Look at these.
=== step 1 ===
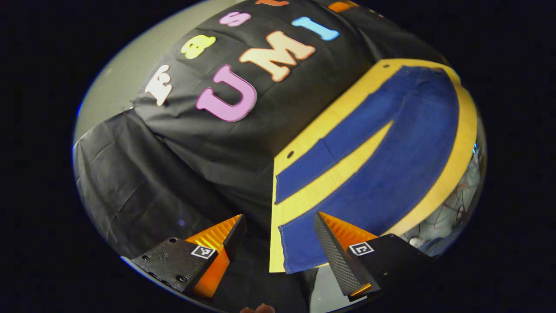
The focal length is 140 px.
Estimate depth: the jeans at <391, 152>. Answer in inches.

10.3 in

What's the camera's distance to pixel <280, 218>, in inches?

17.8 in

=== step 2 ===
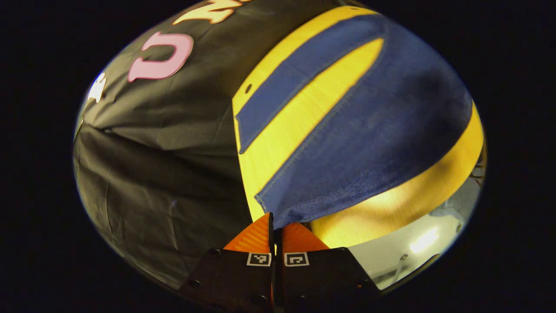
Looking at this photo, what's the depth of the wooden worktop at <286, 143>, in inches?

10.5 in

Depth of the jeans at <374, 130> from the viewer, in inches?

5.6 in

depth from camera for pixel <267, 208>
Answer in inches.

10.3 in

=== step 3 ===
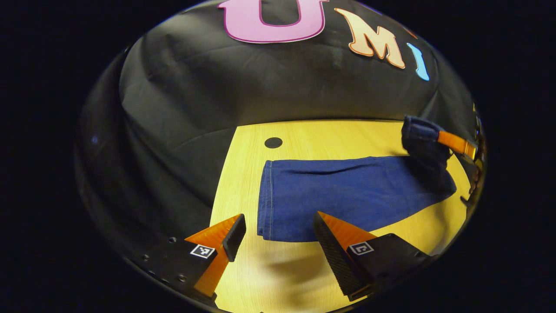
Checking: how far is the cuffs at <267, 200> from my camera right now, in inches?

10.0 in

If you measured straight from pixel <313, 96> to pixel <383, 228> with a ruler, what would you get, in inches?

17.5 in

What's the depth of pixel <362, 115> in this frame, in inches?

17.7 in

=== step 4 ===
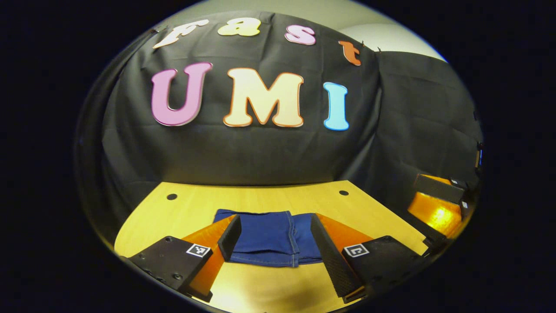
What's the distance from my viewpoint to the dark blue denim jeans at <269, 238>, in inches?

11.6 in

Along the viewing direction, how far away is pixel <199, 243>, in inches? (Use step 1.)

2.8 in

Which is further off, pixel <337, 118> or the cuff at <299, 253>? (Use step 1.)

pixel <337, 118>

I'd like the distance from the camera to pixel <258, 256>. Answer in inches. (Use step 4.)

9.4 in

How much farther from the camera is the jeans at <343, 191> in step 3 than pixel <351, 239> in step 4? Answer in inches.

6.6 in

